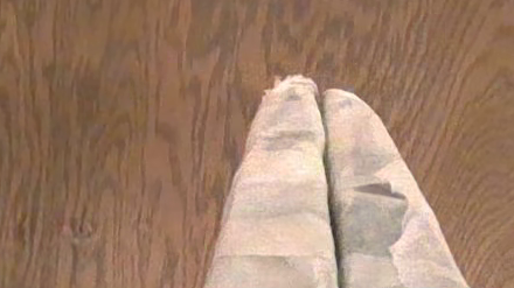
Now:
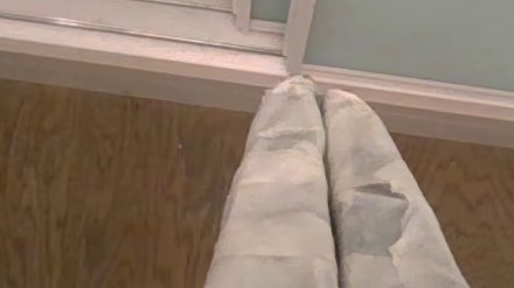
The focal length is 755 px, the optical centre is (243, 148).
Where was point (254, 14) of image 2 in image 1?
out of view
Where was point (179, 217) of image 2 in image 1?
[184, 65]
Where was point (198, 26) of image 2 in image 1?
out of view
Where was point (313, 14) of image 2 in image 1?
out of view
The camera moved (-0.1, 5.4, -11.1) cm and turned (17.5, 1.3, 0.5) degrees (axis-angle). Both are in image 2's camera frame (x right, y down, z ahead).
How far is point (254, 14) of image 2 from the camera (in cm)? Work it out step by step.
Match in image 1: out of view, so can't triangulate
Depth ~ 68.3 cm
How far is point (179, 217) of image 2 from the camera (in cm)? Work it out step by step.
Match in image 1: (184, 65)
Lens distortion: small
Without the rotation = (184, 65) rotated by (-17.5, -1.3, -0.5) degrees = (166, 299)
Shift in y = 299 - 217 = 82 px
Pixels from centre = 299 - 148 = 151 px
Depth = (focal length * move down - pixels from centre * move ahead) / shift = (755 * 5.4 - 151 * (-11.1)) / 82 = (4077 - (-1676.1)) / 82 = 5753.1 / 82 = 70.2 cm
